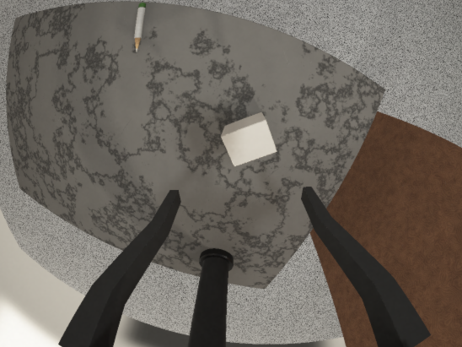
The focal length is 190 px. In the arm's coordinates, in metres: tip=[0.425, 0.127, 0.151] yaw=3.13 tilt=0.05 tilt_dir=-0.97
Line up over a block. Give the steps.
Block: pixel (248, 139)
Where the gripper would land: (242, 131)
Gap right in the image ≈ 0.008 m
Gap up in the image ≈ -0.012 m
Image right, in the arm's axes = (cos(yaw), sin(yaw)) = (cos(3.13), sin(3.13)) = (-1.000, 0.012)
Image up, in the arm's axes = (-sin(yaw), cos(yaw)) = (-0.012, -1.000)
Move = gap right × image right + gap up × image up = 0.008 × (-1.000, 0.012) + (-0.012) × (-0.012, -1.000) = (-0.008, 0.012) m
Target = tip + move = (0.425, 0.127) + (-0.008, 0.012) = (0.417, 0.139) m
Length of the move = √((-0.008)² + 0.012²) = 0.014 m
Lined up before the move (within 0.02 m)? 0.014 < 0.02, so yes
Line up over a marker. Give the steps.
Marker: pixel (139, 24)
Where the gripper would land: (242, 131)
Gap right in the image ≈ -0.171 m
Gap up in the image ≈ 0.187 m
Image right, in the arm's axes = (cos(yaw), sin(yaw)) = (cos(3.13), sin(3.13)) = (-1.000, 0.012)
Image up, in the arm's axes = (-sin(yaw), cos(yaw)) = (-0.012, -1.000)
Move = gap right × image right + gap up × image up = -0.171 × (-1.000, 0.012) + 0.187 × (-0.012, -1.000) = (0.169, -0.189) m
Target = tip + move = (0.425, 0.127) + (0.169, -0.189) = (0.594, -0.062) m
Length of the move = √(0.169² + (-0.189)²) = 0.254 m
Lined up before the move (within 0.02 m)? 0.254 ≥ 0.02, so no
